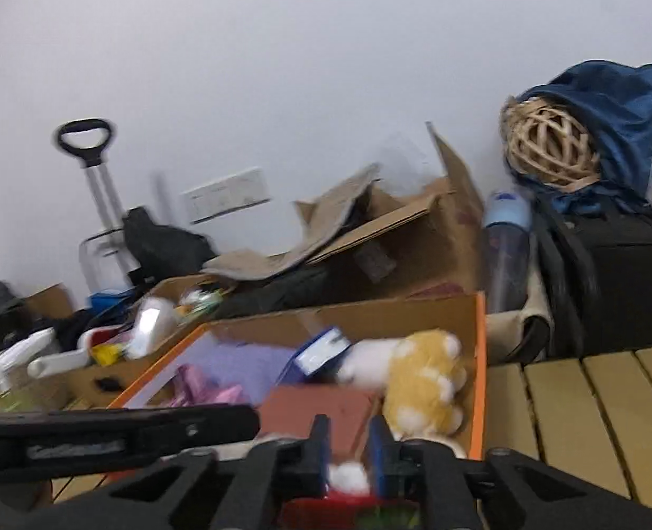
When the spot at (633,132) and the spot at (604,428) are compared by camera distance, the farther is the spot at (633,132).
Looking at the spot at (530,504) and the spot at (520,41), the one further back is the spot at (520,41).
The distance from the camera to the spot at (251,310) comes out to 473 millimeters.
Along the camera's viewing axis, the spot at (493,65) is 724 millimeters out.
As the crow flies, the spot at (531,290) to the spot at (520,41) is 624 millimeters.
The actual distance between the spot at (493,65) and the spot at (633,132) is close to 338 millimeters.
In camera coordinates, the spot at (531,290) has a depth of 410 millimeters.
